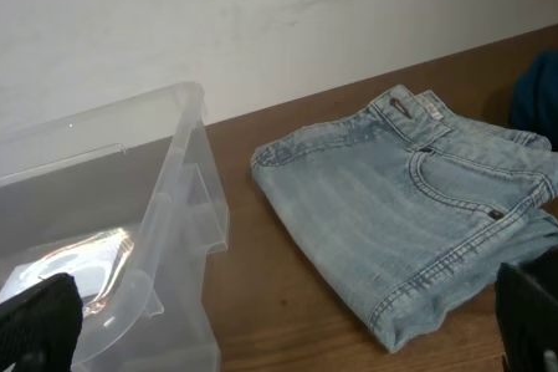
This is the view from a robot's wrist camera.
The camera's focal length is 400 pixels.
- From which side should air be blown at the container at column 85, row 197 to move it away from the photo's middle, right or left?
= right
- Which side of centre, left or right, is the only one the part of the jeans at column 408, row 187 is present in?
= right
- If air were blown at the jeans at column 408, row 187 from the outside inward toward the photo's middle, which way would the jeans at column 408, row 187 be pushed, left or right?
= left
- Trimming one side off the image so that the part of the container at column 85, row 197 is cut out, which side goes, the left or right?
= left
